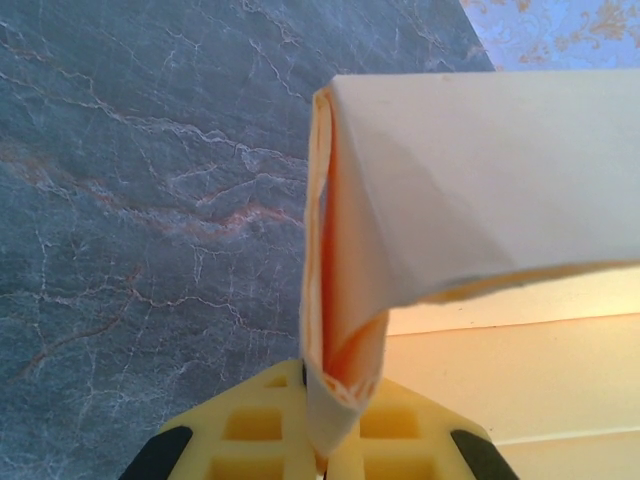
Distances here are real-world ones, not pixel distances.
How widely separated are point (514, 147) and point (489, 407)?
0.093 meters

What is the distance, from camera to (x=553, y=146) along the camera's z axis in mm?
71

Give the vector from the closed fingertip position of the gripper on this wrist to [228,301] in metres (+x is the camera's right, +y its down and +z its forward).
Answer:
(-0.037, -0.010, 0.068)

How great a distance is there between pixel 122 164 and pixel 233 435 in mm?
109

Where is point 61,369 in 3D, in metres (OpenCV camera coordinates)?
(-0.079, 0.040, 0.122)

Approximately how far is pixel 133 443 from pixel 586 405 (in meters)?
0.153

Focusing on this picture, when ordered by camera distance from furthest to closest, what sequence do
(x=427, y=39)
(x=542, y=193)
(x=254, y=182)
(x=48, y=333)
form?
1. (x=427, y=39)
2. (x=254, y=182)
3. (x=48, y=333)
4. (x=542, y=193)

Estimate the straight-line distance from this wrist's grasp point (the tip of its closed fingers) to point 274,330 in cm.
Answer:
8.4

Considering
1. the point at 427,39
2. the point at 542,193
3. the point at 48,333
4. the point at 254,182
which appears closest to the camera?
the point at 542,193

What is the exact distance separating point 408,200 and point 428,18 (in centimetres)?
28.1

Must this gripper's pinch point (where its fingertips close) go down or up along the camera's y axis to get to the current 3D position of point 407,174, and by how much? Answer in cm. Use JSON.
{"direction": "up", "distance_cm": 4.6}

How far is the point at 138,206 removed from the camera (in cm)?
14.1

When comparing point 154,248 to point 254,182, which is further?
point 254,182

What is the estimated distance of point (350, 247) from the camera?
65 mm

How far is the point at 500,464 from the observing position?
0.178 feet

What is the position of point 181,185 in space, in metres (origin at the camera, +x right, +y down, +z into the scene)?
(-0.052, -0.022, 0.153)

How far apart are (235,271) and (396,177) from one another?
0.370 ft

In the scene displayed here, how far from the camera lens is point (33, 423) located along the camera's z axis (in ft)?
0.382

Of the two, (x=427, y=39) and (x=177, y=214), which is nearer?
(x=177, y=214)

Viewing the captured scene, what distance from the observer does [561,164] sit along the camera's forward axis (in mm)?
68

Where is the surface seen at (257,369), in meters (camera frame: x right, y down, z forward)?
(-0.025, 0.055, 0.167)

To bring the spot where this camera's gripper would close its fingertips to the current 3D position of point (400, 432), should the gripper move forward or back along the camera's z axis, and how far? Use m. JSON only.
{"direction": "back", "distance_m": 0.025}

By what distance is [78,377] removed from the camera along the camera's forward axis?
0.125 m

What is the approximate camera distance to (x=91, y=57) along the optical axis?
0.444ft

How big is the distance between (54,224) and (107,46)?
0.066 metres

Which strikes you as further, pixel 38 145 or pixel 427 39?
pixel 427 39

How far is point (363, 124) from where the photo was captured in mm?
73
